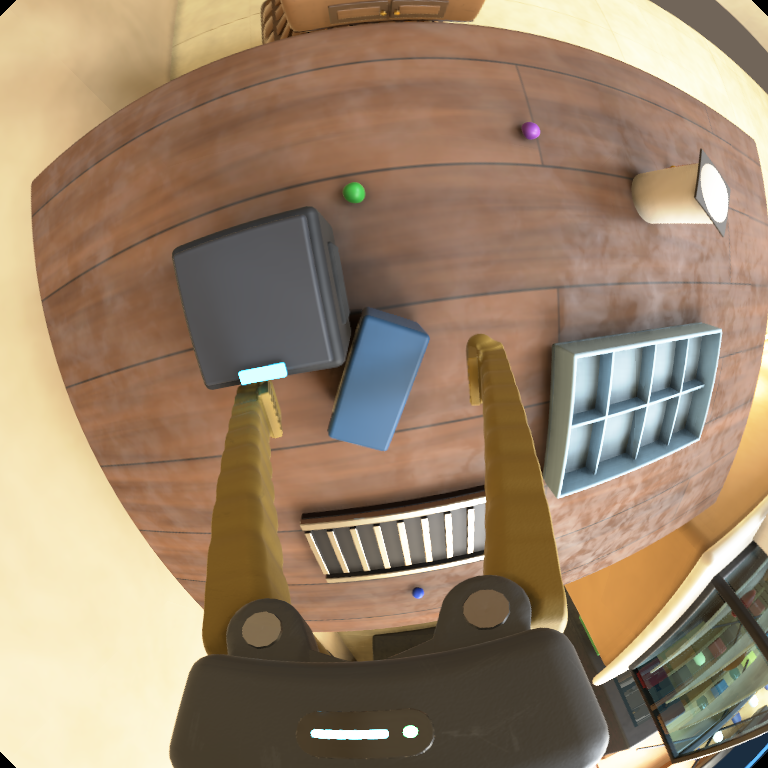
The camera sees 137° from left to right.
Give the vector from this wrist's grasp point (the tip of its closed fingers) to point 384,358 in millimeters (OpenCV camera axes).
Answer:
(10, -13, -10)

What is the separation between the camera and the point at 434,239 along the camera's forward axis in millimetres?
250

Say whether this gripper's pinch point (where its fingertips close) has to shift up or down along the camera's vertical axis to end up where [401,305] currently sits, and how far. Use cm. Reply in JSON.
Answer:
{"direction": "up", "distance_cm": 6.3}

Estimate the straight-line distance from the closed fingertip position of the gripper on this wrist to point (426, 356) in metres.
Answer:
0.075

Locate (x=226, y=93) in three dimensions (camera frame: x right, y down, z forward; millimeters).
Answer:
(-146, -269, 184)

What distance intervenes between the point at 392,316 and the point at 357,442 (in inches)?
4.05

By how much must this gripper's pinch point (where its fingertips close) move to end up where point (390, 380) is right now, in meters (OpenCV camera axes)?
(0.015, 0.002, -0.003)

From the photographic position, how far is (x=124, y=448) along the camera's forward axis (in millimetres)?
306

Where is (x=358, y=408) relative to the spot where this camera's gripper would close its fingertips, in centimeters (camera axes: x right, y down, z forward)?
(-0.9, 2.3, 0.3)

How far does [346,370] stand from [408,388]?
4.7cm

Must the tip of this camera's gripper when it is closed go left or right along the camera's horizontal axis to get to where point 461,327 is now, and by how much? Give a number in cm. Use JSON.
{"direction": "right", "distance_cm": 7.9}

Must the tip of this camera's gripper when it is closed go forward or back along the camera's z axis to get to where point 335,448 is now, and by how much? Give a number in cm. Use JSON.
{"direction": "forward", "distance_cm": 8.2}

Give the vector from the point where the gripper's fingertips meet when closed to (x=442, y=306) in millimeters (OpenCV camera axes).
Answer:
(61, -63, 38)

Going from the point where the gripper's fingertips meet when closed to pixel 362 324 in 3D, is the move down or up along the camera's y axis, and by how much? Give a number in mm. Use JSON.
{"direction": "up", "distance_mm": 36}

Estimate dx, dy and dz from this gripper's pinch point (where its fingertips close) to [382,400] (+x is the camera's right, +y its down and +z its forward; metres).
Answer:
(0.009, 0.017, 0.002)

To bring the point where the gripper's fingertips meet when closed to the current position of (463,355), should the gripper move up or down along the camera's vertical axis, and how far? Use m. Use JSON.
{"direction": "up", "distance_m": 0.022}

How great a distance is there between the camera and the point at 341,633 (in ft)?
6.233

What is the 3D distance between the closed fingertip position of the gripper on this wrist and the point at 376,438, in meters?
0.049

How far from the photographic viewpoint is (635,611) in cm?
63.9

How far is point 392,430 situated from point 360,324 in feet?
0.277
